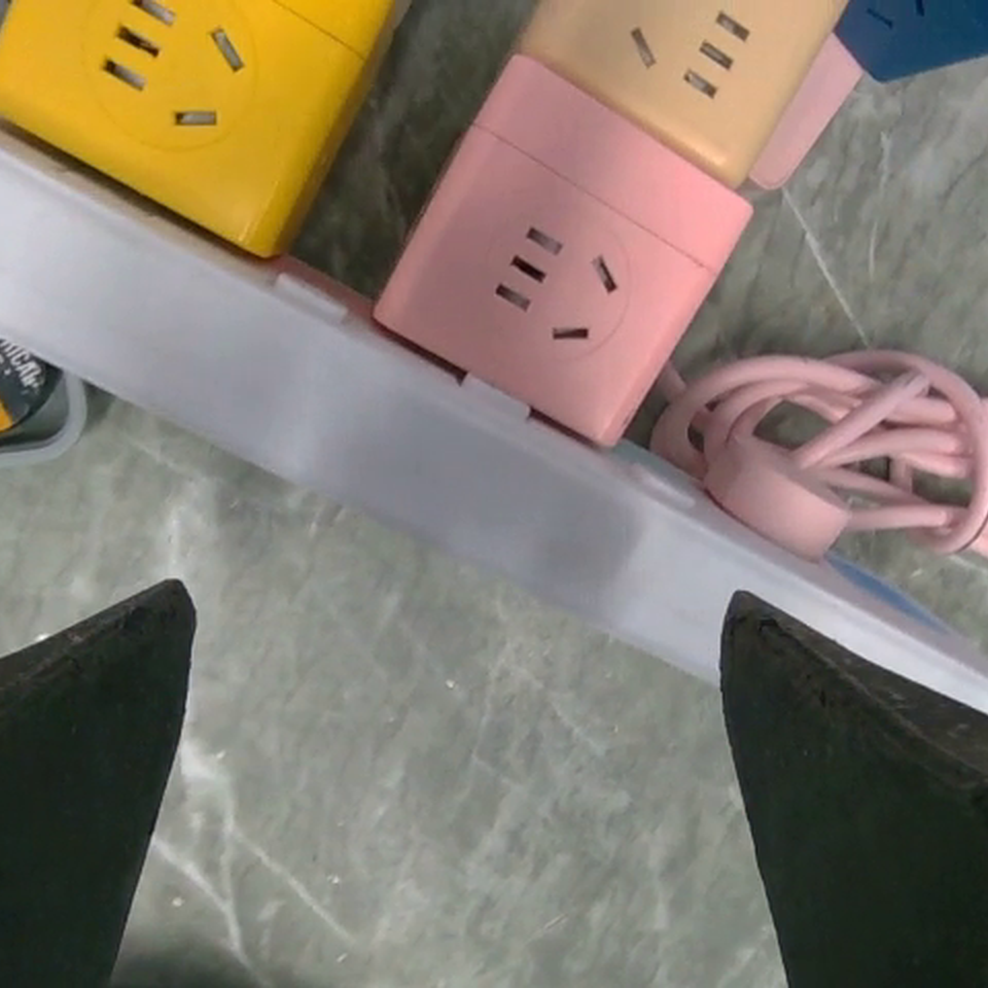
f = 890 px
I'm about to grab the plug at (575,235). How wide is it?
59 mm.

